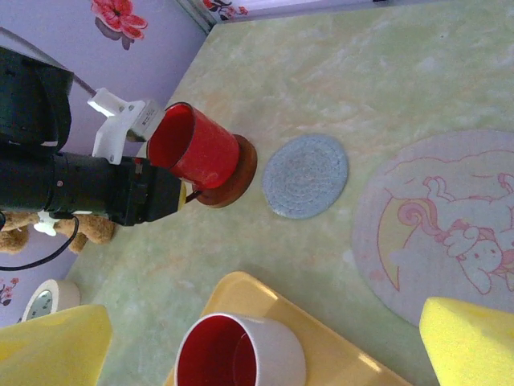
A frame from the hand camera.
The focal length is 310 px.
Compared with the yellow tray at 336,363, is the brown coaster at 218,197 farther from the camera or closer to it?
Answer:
farther
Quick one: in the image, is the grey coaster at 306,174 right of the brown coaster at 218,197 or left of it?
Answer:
right
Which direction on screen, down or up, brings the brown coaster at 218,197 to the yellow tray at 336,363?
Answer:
down
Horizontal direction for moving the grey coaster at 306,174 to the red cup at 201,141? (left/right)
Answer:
left
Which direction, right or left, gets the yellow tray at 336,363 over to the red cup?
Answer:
left
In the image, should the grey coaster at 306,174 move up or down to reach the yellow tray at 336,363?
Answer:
down
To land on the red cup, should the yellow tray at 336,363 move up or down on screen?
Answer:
up
